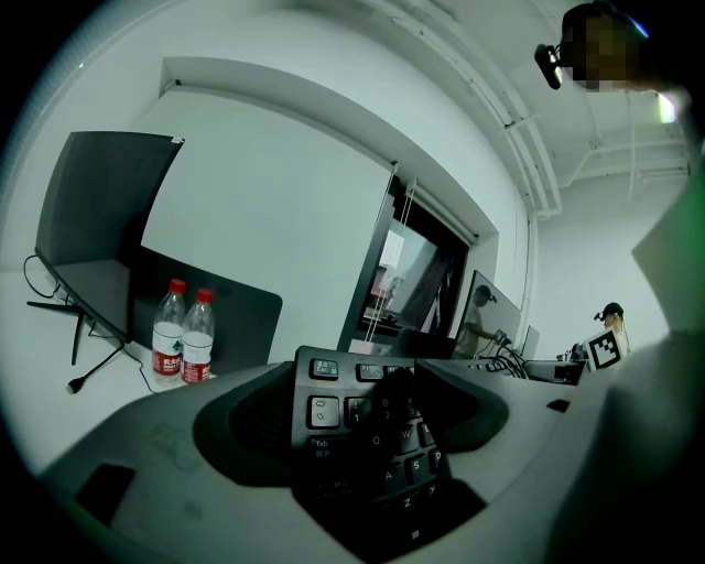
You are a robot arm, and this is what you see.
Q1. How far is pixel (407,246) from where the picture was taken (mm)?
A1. 992

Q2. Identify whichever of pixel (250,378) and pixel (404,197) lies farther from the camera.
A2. pixel (404,197)

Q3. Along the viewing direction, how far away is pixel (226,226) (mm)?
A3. 451

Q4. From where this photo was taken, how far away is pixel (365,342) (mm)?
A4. 834

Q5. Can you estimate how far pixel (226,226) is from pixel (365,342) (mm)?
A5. 787

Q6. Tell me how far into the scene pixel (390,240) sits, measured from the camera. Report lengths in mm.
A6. 897

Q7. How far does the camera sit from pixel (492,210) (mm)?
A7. 878

